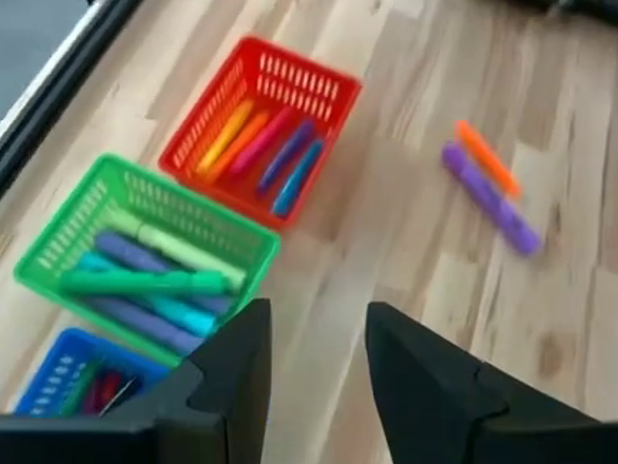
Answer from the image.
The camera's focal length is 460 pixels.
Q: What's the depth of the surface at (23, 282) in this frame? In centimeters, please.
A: About 29.3cm from the camera.
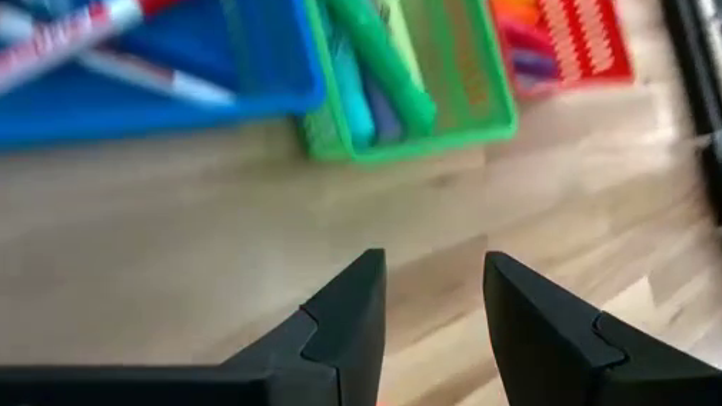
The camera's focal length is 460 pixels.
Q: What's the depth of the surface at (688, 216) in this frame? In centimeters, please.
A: About 46.9cm from the camera.
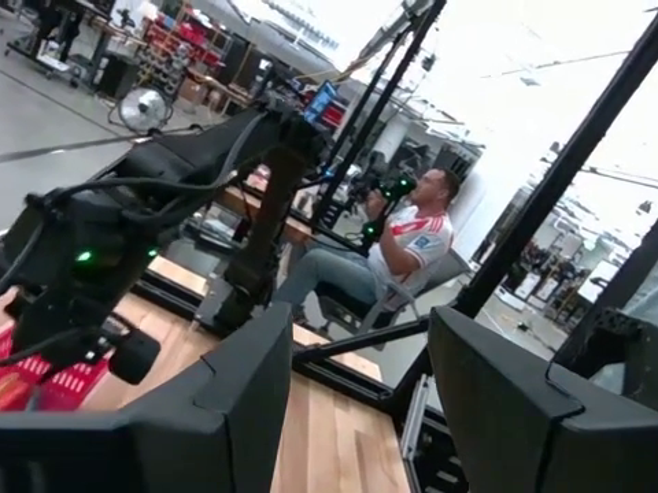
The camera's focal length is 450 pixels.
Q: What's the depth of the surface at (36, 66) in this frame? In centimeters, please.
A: About 438.0cm from the camera.
